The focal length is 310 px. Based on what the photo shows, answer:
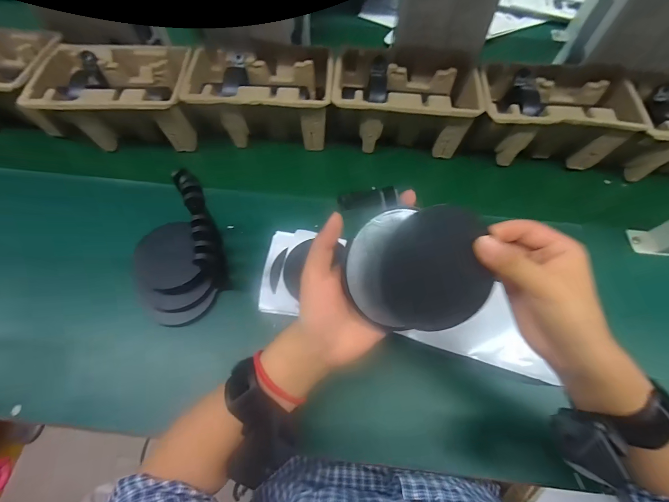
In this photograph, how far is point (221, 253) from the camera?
0.406 meters

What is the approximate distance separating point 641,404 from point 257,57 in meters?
0.636

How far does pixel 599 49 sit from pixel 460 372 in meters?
0.554

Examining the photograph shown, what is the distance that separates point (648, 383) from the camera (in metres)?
0.233

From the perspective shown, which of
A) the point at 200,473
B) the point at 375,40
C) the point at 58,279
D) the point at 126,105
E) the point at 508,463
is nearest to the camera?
the point at 200,473

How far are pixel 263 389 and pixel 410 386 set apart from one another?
0.878 feet

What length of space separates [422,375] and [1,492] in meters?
1.282

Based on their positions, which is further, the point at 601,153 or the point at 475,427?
the point at 601,153

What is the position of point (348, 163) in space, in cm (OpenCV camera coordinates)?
(2.7, -17.7, 62.4)

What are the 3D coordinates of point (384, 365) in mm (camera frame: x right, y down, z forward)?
(74, 169, 458)

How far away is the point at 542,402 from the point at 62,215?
95.5cm

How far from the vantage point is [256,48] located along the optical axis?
0.515 meters

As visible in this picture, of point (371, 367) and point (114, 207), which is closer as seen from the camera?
point (371, 367)

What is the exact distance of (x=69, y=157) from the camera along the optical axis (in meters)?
0.698

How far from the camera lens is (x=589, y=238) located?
535 mm

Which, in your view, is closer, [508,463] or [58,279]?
[508,463]

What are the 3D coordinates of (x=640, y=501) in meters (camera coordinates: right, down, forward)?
(0.264, 0.216, 0.268)

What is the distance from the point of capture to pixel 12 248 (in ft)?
1.925

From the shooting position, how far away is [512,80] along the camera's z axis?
20.22 inches

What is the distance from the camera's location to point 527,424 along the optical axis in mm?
376

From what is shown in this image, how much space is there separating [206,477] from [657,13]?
0.793 metres

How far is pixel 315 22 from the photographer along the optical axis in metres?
0.758

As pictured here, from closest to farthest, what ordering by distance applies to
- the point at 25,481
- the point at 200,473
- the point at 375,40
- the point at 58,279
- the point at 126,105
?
the point at 200,473 < the point at 126,105 < the point at 58,279 < the point at 375,40 < the point at 25,481
